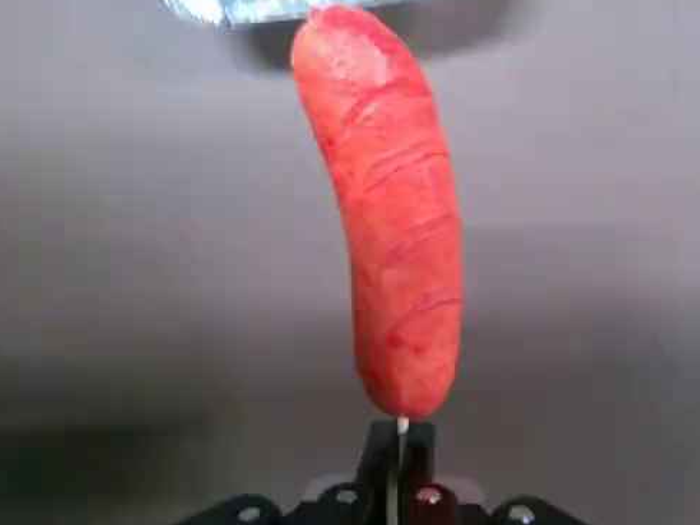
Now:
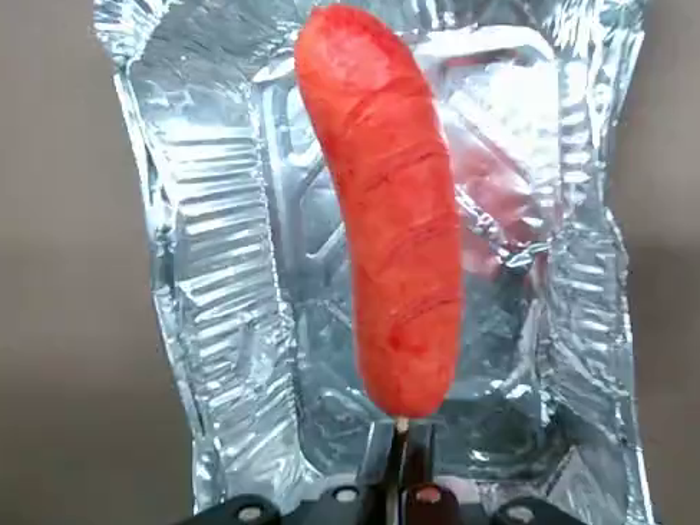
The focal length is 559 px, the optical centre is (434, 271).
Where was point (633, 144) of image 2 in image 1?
out of view
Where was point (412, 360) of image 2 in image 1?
moved
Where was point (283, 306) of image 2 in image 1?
out of view
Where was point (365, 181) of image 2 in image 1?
moved
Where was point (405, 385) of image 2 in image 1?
moved
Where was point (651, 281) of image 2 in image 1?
out of view
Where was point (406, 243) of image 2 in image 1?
moved
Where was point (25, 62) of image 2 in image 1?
out of view
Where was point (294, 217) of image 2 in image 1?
out of view
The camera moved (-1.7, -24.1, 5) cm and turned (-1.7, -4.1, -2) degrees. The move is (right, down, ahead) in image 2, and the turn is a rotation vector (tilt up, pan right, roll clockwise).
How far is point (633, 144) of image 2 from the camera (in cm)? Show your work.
Same point in image 1: out of view, so can't triangulate
Depth by eye ≈ 19.8 cm
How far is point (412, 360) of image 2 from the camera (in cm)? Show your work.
Same point in image 1: it moved, so can't triangulate
Depth by eye ≈ 12.5 cm
